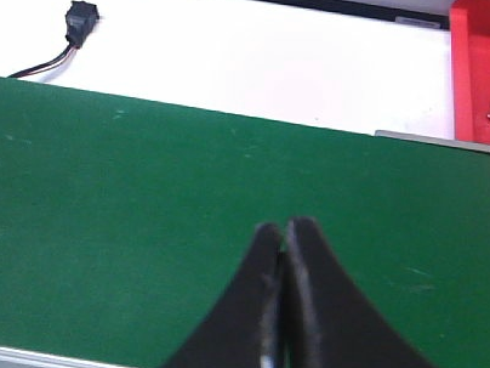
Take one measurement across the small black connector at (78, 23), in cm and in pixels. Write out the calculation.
Physical size ≈ 3.6 cm
Edges: (69, 42), (89, 3)
Apparent size = sqrt((89 - 69)^2 + (42 - 3)^2) = 44 px
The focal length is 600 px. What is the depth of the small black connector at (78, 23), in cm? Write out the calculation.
Depth = focal length * physical size / apparent size = 600 * 3.6 / 44 = 49.1 cm
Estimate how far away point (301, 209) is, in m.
0.32
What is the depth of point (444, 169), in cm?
34.4
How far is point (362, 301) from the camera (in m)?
0.08
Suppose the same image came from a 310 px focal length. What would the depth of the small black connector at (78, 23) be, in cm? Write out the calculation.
Depth = focal length * physical size / apparent size = 310 * 3.6 / 44 = 25.4 cm
